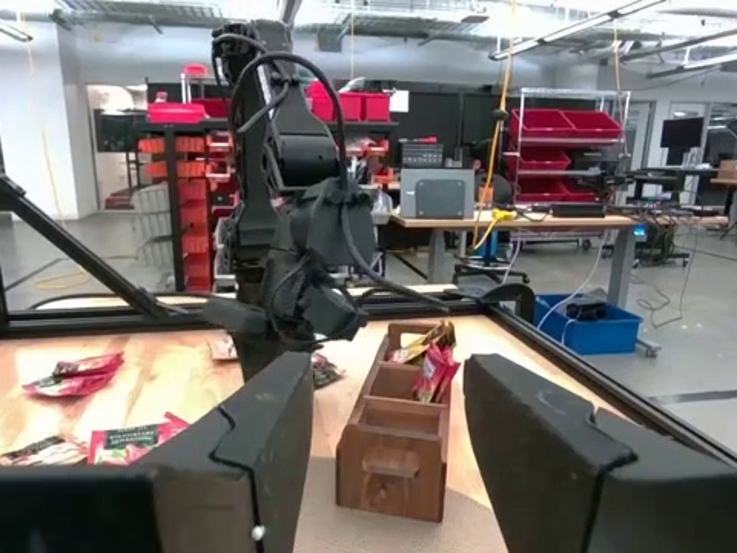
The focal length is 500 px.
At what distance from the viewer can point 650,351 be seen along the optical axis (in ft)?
9.751

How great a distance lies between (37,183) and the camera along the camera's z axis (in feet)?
14.589

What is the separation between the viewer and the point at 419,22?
15.347ft

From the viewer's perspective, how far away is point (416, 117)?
14.062ft

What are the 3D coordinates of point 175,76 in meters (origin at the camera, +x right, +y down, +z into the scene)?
(-1.889, -1.959, 4.740)

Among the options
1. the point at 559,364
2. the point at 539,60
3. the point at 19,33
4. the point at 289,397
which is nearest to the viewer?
the point at 289,397

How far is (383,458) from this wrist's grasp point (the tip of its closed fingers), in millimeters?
276

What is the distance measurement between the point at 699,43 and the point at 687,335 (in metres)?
3.431

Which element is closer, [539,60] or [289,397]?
[289,397]

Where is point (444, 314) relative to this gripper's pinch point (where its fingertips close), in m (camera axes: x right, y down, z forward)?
(0.118, 0.042, 0.709)

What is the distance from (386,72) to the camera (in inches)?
195.57

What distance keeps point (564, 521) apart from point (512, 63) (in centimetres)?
563.8

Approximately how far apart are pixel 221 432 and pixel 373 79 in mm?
5252

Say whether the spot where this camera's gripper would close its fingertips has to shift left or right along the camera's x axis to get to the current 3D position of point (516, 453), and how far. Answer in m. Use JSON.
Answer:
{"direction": "right", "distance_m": 0.020}

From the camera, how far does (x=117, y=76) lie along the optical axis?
15.455 feet

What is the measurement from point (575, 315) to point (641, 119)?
3400 mm

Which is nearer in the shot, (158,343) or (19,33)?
(158,343)

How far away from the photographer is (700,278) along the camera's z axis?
4.533m

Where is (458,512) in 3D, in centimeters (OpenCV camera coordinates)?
(6.7, 17.9, 37.9)

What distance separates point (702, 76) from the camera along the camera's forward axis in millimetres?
5344

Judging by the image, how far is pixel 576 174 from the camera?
4433 mm

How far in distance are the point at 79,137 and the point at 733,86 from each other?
21.968ft

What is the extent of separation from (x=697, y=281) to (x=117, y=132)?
5524mm

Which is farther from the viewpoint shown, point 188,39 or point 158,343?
point 188,39

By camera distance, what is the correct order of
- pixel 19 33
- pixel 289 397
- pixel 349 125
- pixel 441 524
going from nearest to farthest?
pixel 289 397 < pixel 441 524 < pixel 349 125 < pixel 19 33

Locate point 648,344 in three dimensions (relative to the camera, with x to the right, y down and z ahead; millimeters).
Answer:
(1645, 404, 3014)

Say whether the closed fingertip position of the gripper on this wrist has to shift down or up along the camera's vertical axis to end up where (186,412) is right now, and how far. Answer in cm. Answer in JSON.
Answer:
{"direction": "down", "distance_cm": 12.0}
